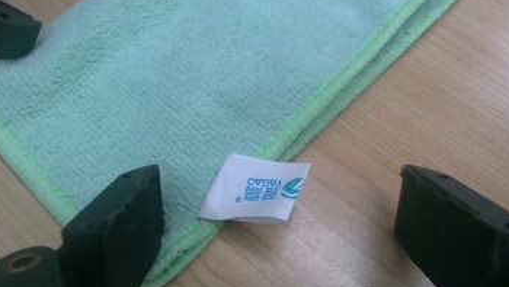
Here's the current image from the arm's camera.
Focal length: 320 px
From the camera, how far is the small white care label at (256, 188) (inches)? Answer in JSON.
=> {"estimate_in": 3.3}
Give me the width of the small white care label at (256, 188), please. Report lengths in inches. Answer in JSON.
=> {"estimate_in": 0.9}
